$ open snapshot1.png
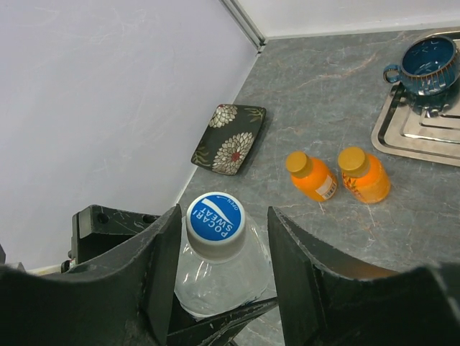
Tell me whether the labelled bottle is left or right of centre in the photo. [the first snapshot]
right
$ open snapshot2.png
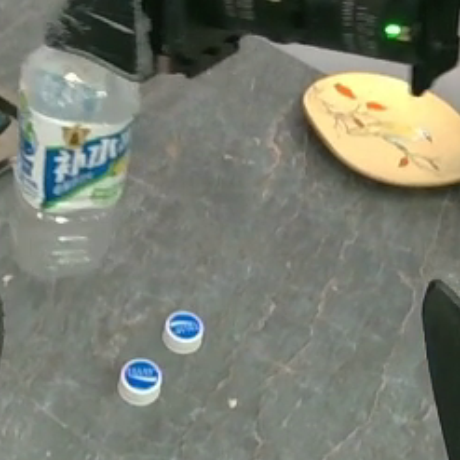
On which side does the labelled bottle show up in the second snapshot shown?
left
